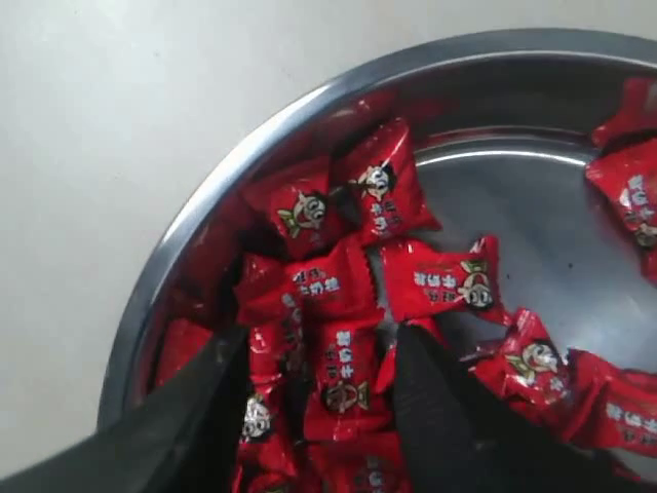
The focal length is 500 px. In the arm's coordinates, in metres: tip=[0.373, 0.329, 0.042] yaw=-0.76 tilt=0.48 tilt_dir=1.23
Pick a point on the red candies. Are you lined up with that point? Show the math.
Red candies: at (345, 375)
Going straight down, the gripper lands at: (346, 337)
Error right in the picture ≈ 0.000 m
Error up in the picture ≈ -0.011 m
Picture right, in the arm's axes = (cos(yaw), sin(yaw)) = (cos(-0.76), sin(-0.76)) = (0.725, -0.689)
Picture up, in the arm's axes = (-sin(yaw), cos(yaw)) = (0.689, 0.725)
Move = error right * picture right + error up * picture up = 0.000 * (0.725, -0.689) + (-0.011) * (0.689, 0.725) = (-0.008, -0.008) m
Target = tip + move = (0.373, 0.329) + (-0.008, -0.008) = (0.365, 0.321) m
Length of the move = sqrt((-0.008)^2 + (-0.008)^2) = 0.011 m
Lined up (within 0.02 m)? 0.011 < 0.02, so yes
